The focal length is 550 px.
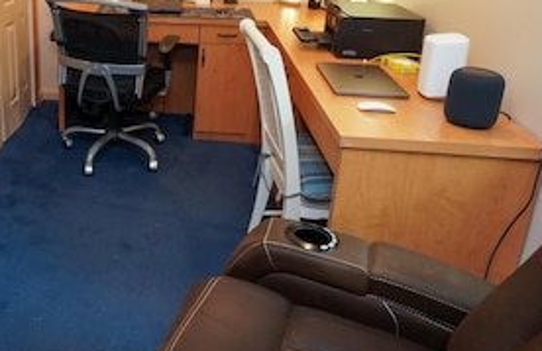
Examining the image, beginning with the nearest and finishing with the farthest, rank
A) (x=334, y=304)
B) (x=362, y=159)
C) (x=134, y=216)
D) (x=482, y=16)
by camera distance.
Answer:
(x=334, y=304)
(x=362, y=159)
(x=482, y=16)
(x=134, y=216)

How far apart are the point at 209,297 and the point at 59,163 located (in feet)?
6.23

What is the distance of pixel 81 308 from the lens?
1993mm

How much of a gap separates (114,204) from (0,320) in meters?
0.89

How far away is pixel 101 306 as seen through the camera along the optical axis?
6.64 ft

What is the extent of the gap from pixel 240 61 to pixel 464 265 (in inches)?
70.0

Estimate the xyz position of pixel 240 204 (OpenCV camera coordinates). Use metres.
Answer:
(-0.17, 0.14, 2.82)

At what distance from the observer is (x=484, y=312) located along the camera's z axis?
1.29 meters

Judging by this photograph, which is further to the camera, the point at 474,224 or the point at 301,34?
the point at 301,34

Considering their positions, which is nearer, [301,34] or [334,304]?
[334,304]

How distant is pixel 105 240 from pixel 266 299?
119 cm

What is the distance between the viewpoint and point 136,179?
2.91 meters

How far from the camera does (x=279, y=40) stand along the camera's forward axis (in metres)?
2.72

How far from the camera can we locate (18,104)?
327cm

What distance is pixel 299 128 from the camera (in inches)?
102

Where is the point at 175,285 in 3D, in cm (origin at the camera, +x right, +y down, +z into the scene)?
(-39, 43, 220)

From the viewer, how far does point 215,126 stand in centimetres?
343

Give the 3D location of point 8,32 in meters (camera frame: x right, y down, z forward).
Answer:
(-1.57, -0.85, 2.97)

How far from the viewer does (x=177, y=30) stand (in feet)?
10.3

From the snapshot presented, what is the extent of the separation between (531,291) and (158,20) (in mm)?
2455

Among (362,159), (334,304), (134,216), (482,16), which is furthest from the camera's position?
(134,216)

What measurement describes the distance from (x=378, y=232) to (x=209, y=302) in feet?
2.23
